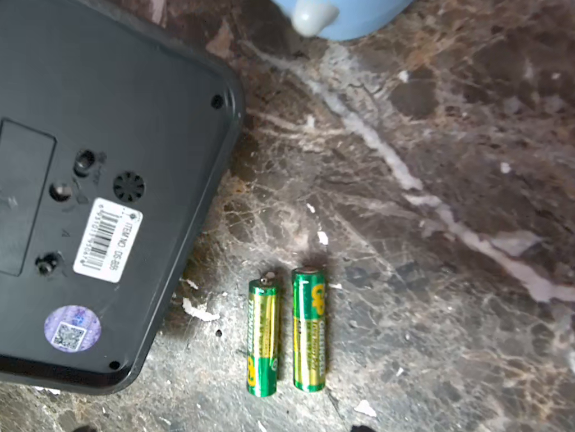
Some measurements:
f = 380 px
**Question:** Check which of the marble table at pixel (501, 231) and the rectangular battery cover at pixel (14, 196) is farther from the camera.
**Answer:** The marble table.

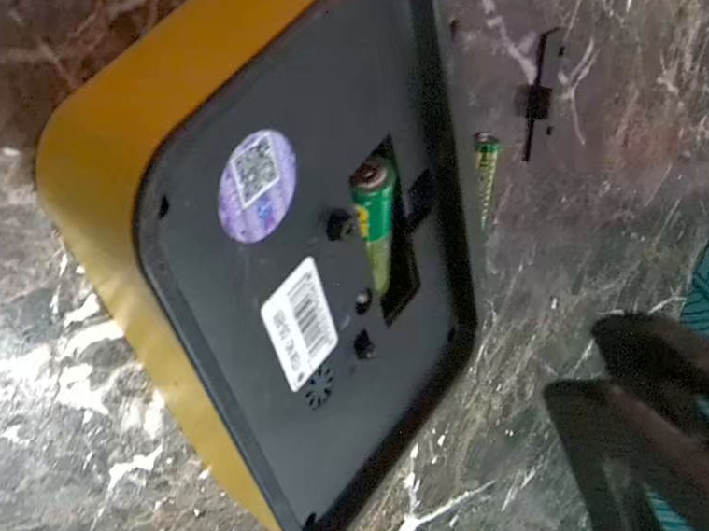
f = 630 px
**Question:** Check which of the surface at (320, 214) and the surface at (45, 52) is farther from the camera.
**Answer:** The surface at (320, 214).

